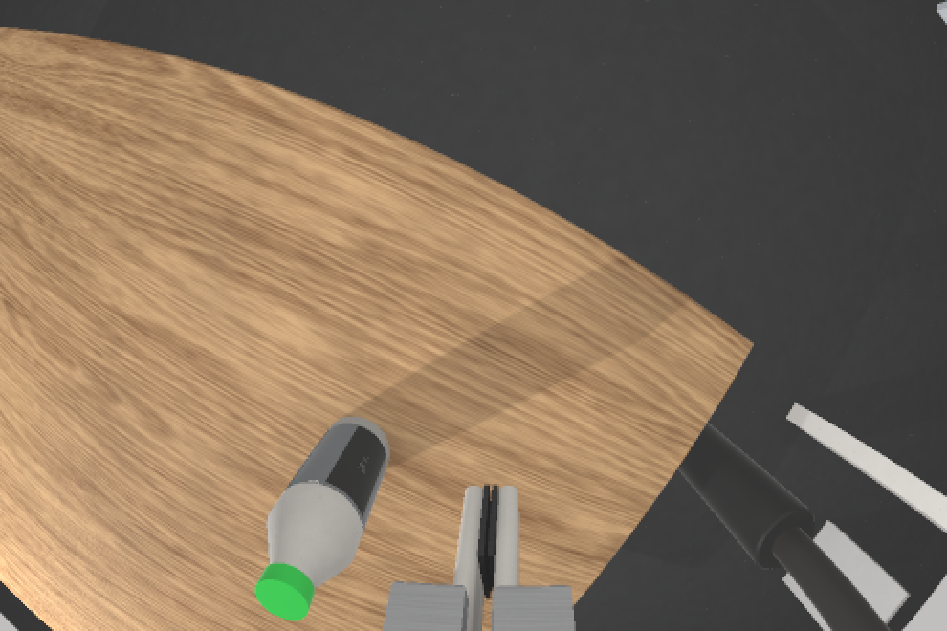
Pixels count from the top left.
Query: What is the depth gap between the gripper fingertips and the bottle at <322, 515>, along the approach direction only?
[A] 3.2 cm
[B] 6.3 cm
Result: [B] 6.3 cm
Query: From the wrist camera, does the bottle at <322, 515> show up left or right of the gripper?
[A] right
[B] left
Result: [B] left
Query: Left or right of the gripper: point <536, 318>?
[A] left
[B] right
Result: [B] right
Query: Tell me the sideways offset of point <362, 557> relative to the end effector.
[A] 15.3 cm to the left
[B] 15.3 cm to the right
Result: [A] 15.3 cm to the left
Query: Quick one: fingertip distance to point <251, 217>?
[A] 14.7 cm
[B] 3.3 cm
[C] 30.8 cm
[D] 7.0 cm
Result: [C] 30.8 cm
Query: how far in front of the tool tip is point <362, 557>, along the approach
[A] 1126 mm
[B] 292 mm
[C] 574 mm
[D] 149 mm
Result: [D] 149 mm
